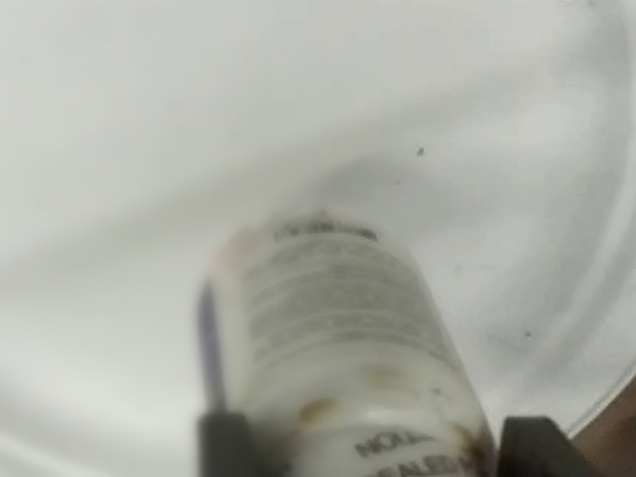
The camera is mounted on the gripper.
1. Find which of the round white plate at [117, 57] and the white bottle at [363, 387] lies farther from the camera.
The round white plate.
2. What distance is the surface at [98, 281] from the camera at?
Roughly 26.1cm.
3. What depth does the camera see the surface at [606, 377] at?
Roughly 26.4cm.
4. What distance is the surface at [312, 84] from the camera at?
Roughly 24.0cm.
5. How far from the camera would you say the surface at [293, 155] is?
Roughly 24.9cm.
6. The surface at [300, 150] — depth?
Roughly 24.8cm.
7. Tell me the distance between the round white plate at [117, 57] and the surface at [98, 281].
Roughly 5.6cm.
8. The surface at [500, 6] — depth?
Roughly 23.4cm.
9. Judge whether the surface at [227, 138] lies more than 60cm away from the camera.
No.
